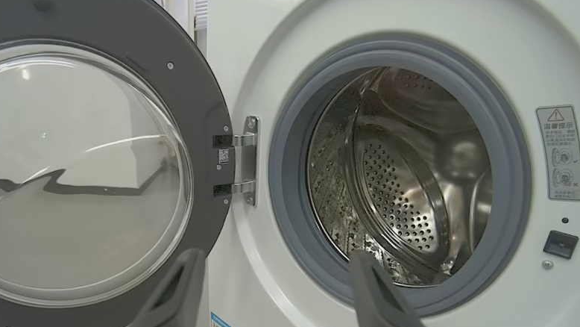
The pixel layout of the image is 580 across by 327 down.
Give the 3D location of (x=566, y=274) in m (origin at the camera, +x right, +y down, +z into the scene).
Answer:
(0.259, 0.103, 0.342)

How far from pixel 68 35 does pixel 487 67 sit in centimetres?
43.4

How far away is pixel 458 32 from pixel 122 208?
0.43 m

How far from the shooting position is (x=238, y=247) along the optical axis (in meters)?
0.63

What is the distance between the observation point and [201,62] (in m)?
0.51

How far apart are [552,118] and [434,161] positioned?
450 millimetres

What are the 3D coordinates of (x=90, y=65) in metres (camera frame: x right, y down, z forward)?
(-0.227, -0.111, 0.422)

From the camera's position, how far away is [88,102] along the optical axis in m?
0.42

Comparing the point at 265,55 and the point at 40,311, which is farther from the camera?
the point at 265,55

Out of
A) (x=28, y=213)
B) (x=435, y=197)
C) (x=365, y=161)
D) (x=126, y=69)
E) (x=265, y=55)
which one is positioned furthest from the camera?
(x=365, y=161)

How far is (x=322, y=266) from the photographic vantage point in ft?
1.80

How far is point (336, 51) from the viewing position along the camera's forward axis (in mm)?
494

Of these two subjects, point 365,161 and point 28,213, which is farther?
point 365,161

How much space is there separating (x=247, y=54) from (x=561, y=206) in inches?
16.82

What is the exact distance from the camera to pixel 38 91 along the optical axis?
1.274ft

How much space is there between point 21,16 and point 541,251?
22.47 inches

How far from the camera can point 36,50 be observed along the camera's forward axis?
0.39 metres

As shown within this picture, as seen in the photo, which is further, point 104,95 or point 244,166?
point 244,166

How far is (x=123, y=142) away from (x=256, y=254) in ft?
0.95

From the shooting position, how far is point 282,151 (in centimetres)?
56.2

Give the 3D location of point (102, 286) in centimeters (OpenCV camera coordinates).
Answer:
(-26.3, 16.9, 47.2)

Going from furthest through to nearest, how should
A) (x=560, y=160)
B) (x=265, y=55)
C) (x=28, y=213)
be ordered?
(x=265, y=55) → (x=28, y=213) → (x=560, y=160)

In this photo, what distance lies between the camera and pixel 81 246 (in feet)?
1.46
